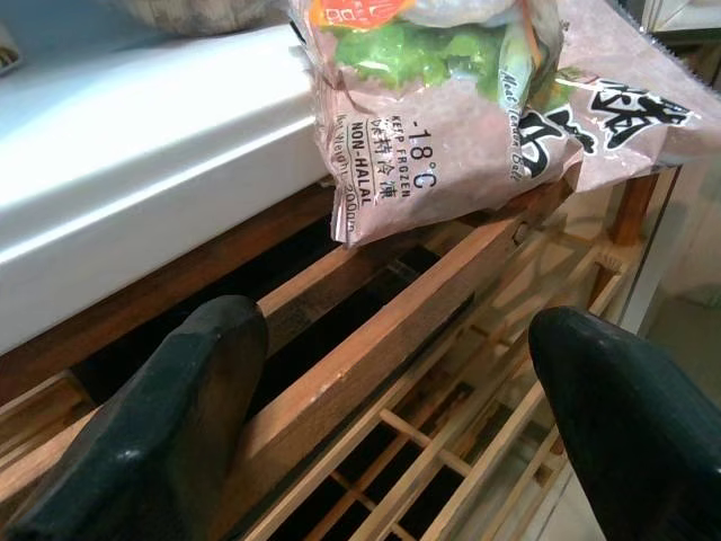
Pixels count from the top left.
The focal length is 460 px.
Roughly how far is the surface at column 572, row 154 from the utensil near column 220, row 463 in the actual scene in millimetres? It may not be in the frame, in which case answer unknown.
unknown
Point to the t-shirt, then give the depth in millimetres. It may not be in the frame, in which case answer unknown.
unknown
Where in the image do you see the frozen food bag, and how far from the camera (in millimetres)? It may not be in the frame, in which case answer unknown.
column 473, row 102, 117 mm
Depth reading at the wooden rack near column 373, row 349 in millimetres? It may not be in the frame, in which case answer unknown.
about 110 mm
Give the depth of the surface at column 604, row 120 relative to the camera. (Unit: millimetres)
about 146 mm
